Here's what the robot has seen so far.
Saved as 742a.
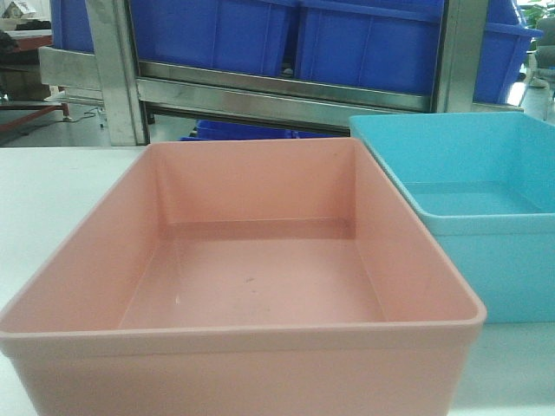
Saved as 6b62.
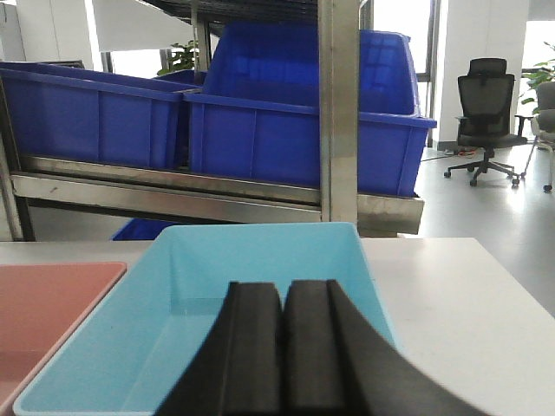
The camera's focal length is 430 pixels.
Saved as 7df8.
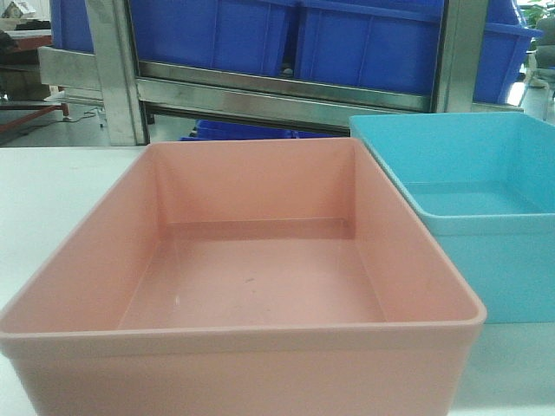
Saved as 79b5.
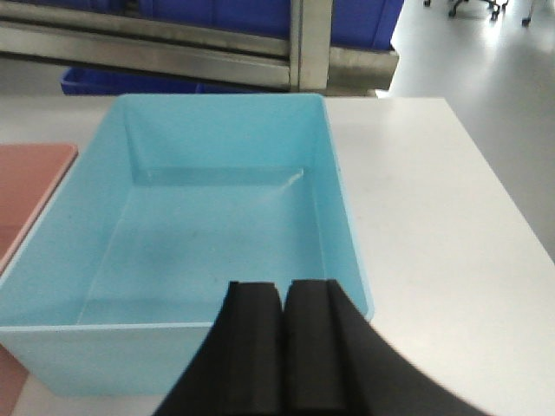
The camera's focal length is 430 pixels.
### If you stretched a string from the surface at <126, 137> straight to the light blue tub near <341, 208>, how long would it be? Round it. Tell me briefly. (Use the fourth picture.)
The distance is about 29 centimetres.

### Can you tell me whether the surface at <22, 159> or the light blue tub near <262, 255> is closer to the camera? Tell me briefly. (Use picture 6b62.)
Looks like the light blue tub near <262, 255>.

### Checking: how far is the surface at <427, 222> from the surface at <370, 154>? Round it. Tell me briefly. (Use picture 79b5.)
15 centimetres

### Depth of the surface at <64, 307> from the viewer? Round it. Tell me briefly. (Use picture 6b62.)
47 centimetres, roughly.

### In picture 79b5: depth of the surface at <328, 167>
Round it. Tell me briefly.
Estimated at 43 centimetres.

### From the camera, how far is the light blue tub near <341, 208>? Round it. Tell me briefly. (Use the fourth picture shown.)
I'd say 36 centimetres.

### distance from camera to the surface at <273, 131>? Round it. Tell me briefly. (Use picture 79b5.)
Roughly 53 centimetres.

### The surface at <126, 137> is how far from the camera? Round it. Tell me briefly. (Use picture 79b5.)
51 centimetres, roughly.

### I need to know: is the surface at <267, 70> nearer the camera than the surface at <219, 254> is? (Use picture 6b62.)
no

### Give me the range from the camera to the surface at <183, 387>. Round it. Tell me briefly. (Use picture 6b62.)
Roughly 7 centimetres.

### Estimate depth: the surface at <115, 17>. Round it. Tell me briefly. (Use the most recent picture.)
68 centimetres or so.

